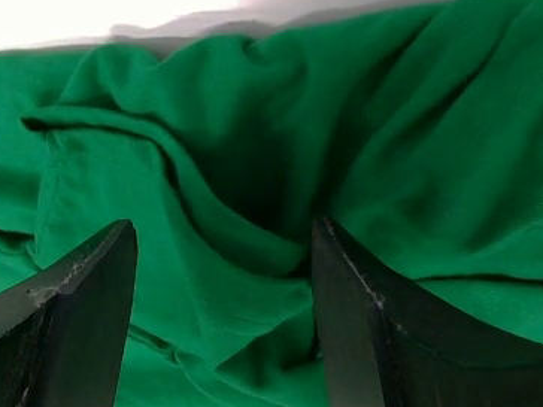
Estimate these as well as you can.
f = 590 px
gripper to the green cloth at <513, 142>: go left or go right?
right
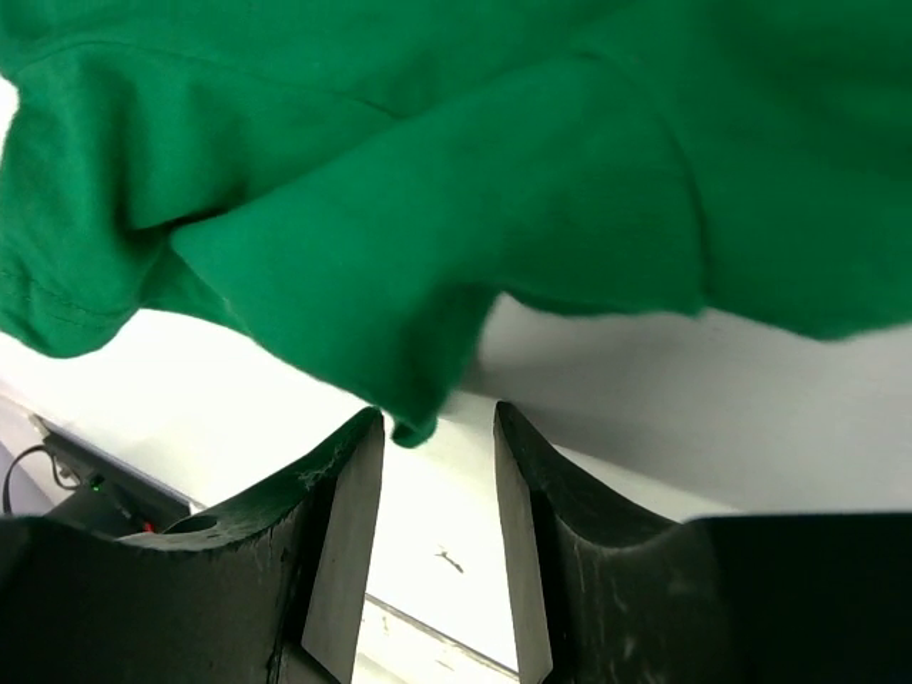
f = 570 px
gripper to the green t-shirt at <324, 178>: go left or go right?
left
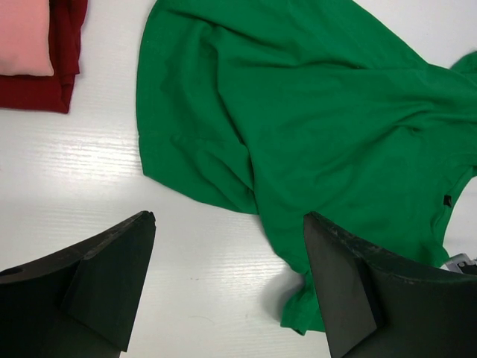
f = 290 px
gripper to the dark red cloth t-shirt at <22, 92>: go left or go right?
left
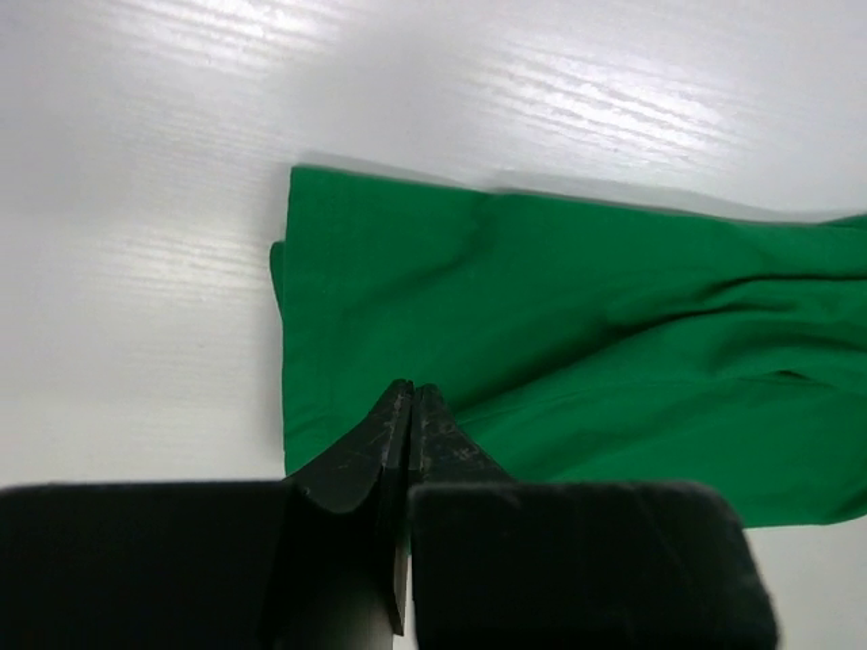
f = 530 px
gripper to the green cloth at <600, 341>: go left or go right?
right
